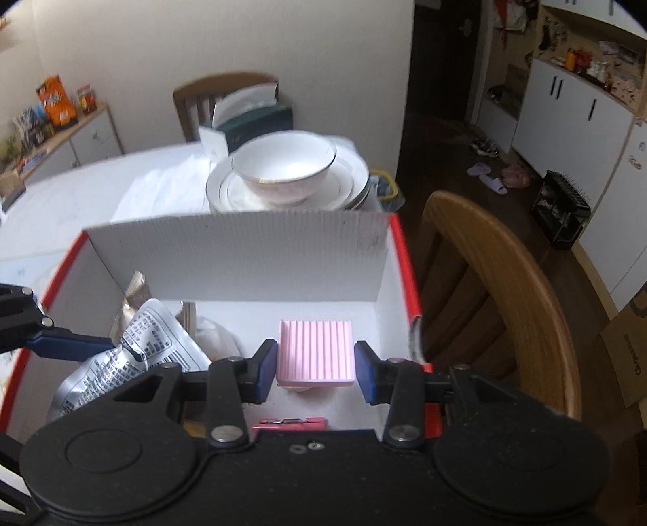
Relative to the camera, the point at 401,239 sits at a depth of 19.7 centimeters.
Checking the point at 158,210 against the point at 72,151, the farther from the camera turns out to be the point at 72,151.
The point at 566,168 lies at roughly 130.3 centimeters from the camera.
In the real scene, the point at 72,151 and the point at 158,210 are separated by 87.1 centimeters, point to point.
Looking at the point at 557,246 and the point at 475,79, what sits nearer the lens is the point at 557,246.
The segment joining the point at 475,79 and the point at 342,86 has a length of 205.4 centimeters.
